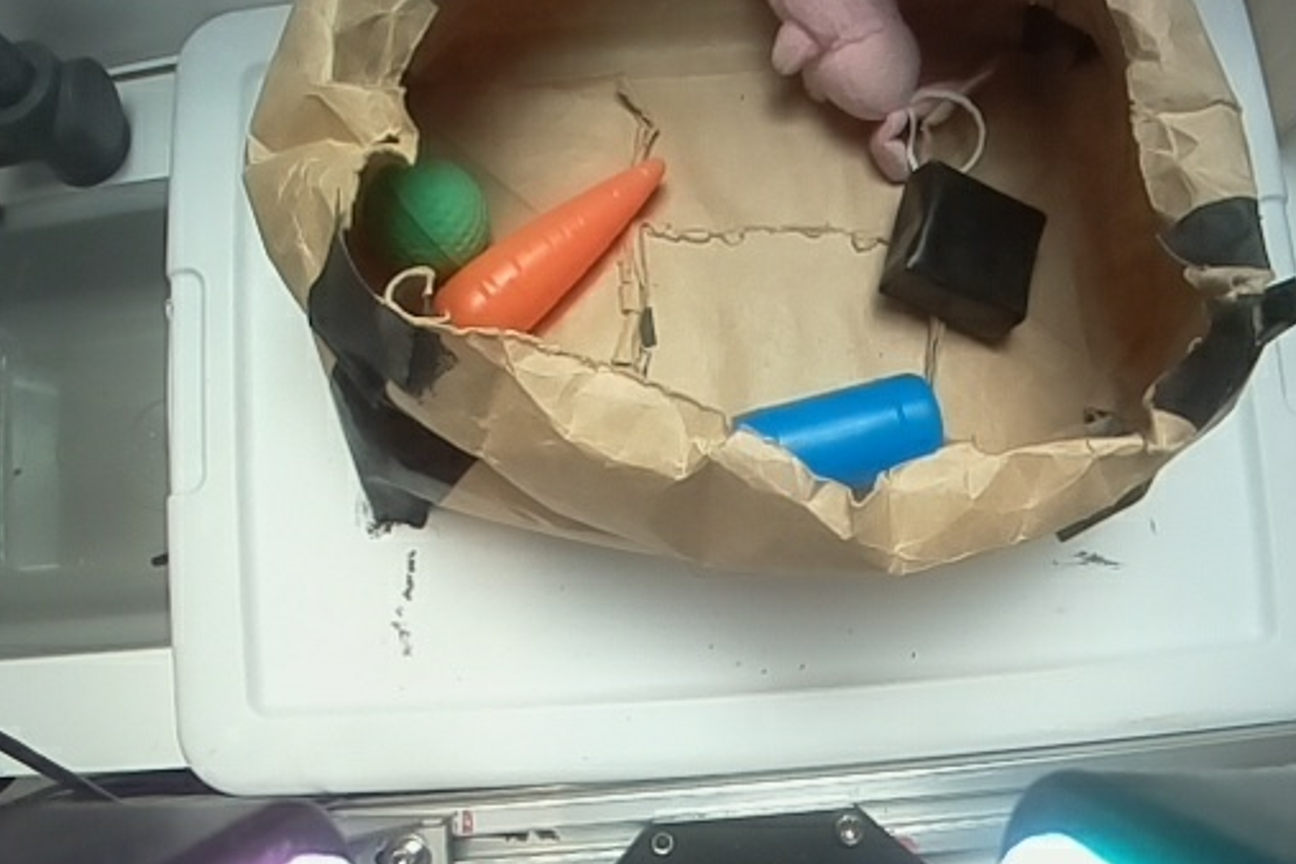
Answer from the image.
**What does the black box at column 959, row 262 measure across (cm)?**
4.9 cm.

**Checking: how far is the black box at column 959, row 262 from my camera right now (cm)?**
27.0 cm.

